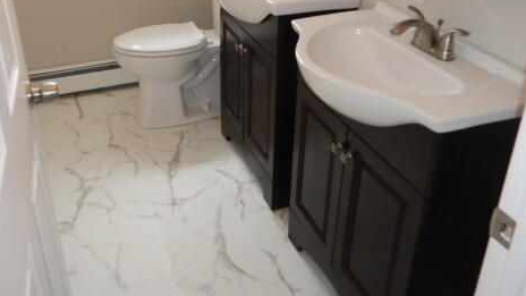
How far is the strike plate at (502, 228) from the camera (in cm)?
76.3
